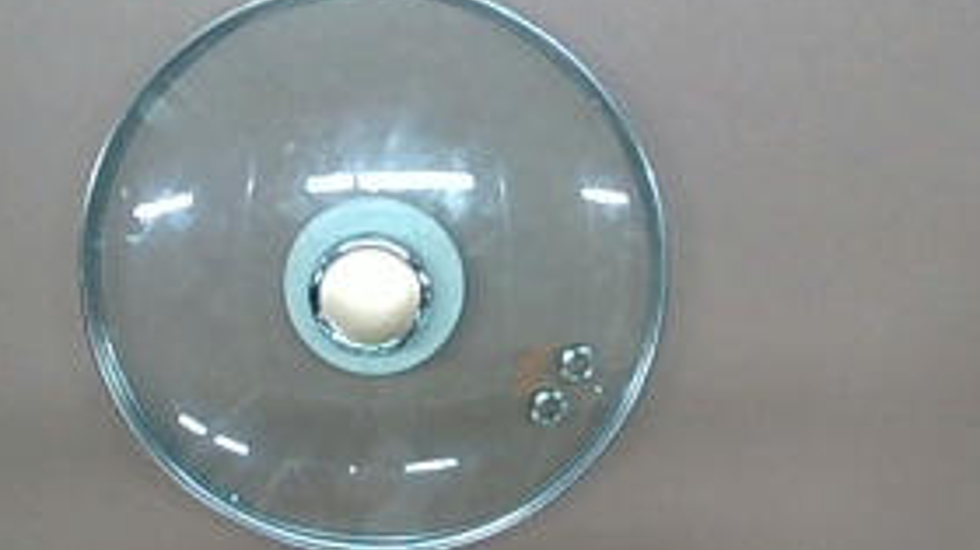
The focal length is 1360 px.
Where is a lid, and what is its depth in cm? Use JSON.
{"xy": [376, 253], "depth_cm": 51.7}
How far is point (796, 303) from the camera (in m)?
0.570
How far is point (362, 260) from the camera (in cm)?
51.6
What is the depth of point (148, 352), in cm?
56.2
